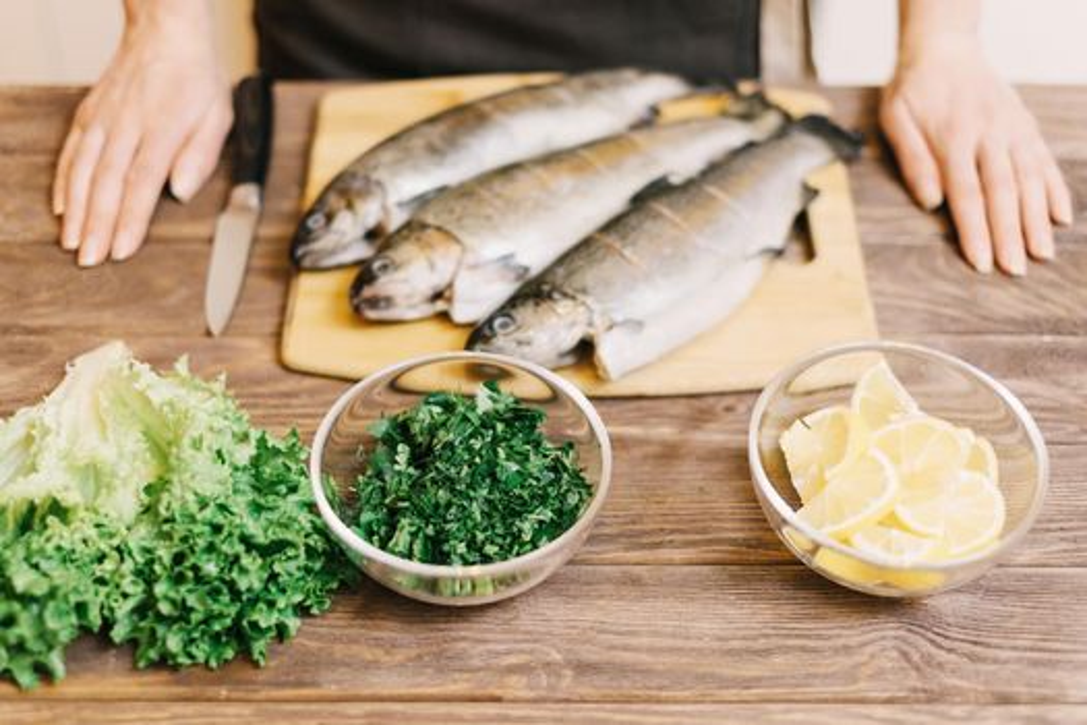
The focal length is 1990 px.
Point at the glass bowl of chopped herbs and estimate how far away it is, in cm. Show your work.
Location: (460, 475)
Edge pixels: (311, 481), (609, 467)
Size in pixels = √((609 - 311)² + (481 - 467)²) = 298 px
True size ≈ 13.9 cm
Distance = focal length · true size / size in pixels = 1990 · 13.9 / 298 = 92.8 cm
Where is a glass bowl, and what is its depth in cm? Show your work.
Location: (402, 394)
Edge pixels: (311, 479), (609, 458)
Size in pixels = √((609 - 311)² + (479 - 458)²) = 299 px
True size ≈ 14.5 cm
Distance = focal length · true size / size in pixels = 1990 · 14.5 / 299 = 96.5 cm
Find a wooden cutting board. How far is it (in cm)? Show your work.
Location: (688, 369)
Edge pixels: (303, 204), (870, 307)
Size in pixels = √((870 - 303)² + (307 - 204)²) = 576 px
True size ≈ 30.9 cm
Distance = focal length · true size / size in pixels = 1990 · 30.9 / 576 = 106.8 cm
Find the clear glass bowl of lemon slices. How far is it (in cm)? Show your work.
Location: (895, 467)
Edge pixels: (750, 436), (1042, 500)
Size in pixels = √((1042 - 750)² + (500 - 436)²) = 299 px
True size ≈ 14.1 cm
Distance = focal length · true size / size in pixels = 1990 · 14.1 / 299 = 93.8 cm
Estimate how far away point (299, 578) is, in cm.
90.5
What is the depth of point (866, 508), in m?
0.91
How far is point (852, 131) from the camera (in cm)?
117.8
